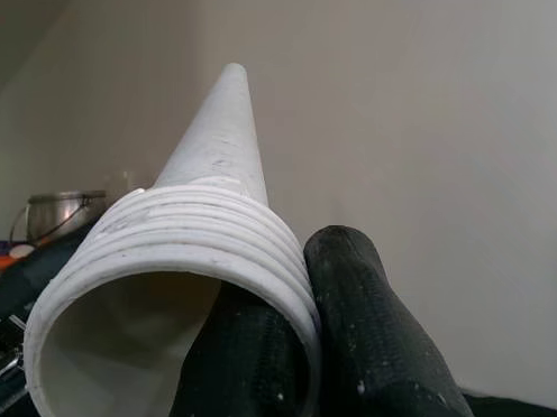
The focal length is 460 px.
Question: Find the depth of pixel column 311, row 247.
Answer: approximately 0.088 metres

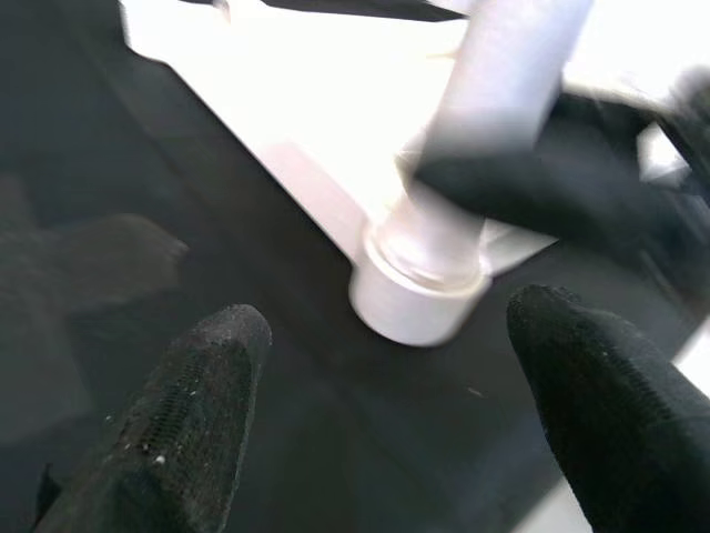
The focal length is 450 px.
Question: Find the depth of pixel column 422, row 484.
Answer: approximately 0.175 metres

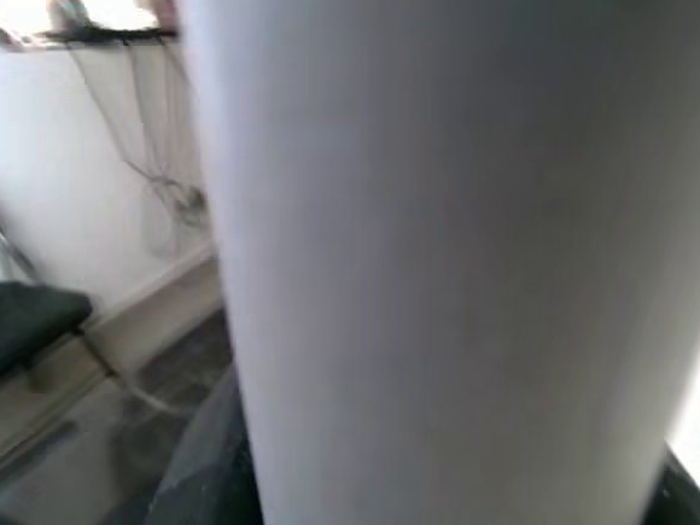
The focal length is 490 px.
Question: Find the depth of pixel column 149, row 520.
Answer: approximately 0.062 metres

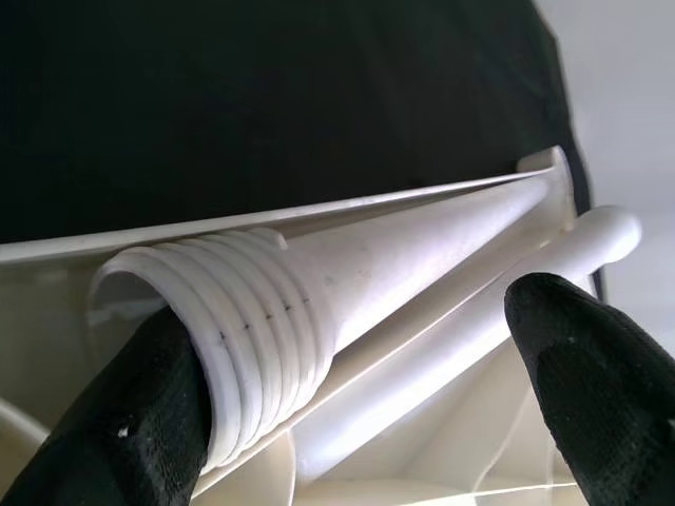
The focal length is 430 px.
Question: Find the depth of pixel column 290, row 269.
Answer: approximately 0.085 metres

